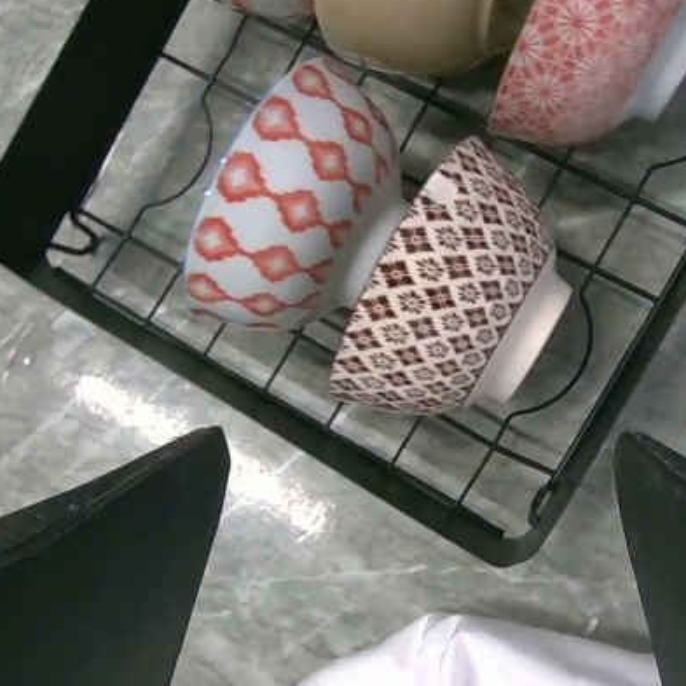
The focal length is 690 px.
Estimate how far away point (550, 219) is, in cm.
33.3
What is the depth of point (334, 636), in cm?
34.3
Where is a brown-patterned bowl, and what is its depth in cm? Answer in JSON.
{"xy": [456, 313], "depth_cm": 22.6}
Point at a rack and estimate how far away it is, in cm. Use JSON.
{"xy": [88, 206], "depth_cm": 37.4}
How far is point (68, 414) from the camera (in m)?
0.371
